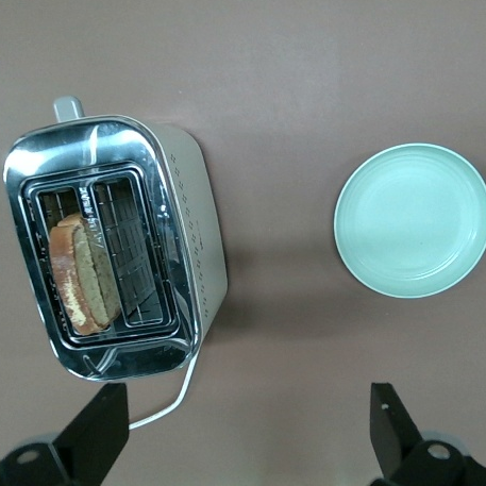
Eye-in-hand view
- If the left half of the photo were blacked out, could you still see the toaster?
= no
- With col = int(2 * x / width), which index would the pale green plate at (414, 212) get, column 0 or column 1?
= column 1
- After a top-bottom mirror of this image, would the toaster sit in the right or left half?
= left
